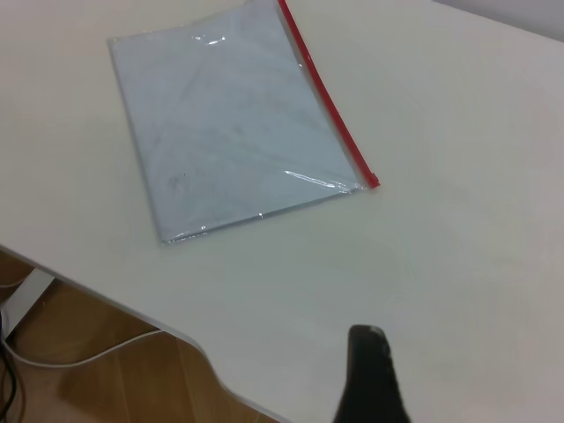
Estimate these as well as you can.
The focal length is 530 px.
How much deeper does the spot at pixel [543, 44] sit in the image than the slider at [374, 182]? Answer in centimeters. Leave out the unit.
12.6

The bag at [230, 123] vs the spot at pixel [86, 286]: how much deeper into the scene is the first? Answer in centimeters. Leave out the unit.
10.6

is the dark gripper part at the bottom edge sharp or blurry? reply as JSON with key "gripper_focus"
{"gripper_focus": "blurry"}

Depth check: which is nearer the camera, the spot at pixel [381, 176] or the spot at pixel [181, 362]?
spot at pixel [381, 176]

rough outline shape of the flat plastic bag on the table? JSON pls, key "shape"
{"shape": "rectangular"}

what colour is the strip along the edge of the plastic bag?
The strip is red.

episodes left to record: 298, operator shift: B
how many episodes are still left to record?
There are 298 episodes left to record.

What's the range from the camera to the spot at pixel [319, 73]? Answer in centimeters. Leave out the unit.
65.8

